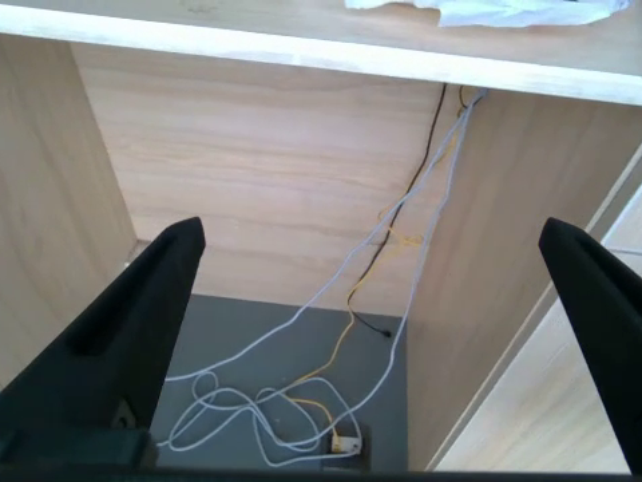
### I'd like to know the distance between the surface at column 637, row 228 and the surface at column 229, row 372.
106.8 centimeters

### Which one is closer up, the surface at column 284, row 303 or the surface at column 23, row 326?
The surface at column 23, row 326

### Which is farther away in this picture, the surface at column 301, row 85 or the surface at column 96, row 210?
The surface at column 96, row 210

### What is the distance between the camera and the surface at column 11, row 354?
83.8 centimeters

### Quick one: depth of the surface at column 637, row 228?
36.1 centimeters

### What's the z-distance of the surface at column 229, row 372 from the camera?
122.7 centimeters

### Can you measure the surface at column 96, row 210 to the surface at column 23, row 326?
29.2 centimeters

